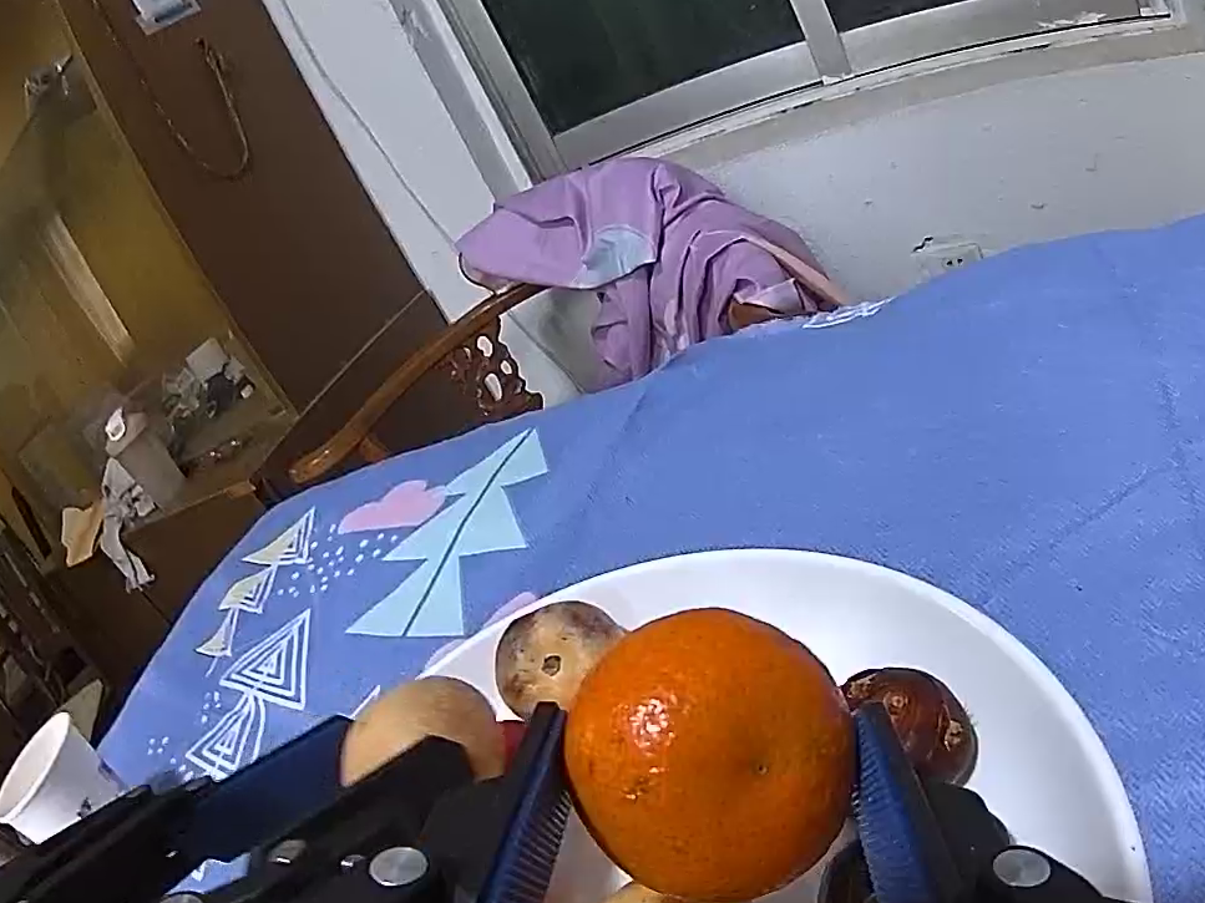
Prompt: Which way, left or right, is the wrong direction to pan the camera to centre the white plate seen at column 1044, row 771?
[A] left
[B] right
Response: A

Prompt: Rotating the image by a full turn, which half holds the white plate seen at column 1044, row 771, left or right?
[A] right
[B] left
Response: A

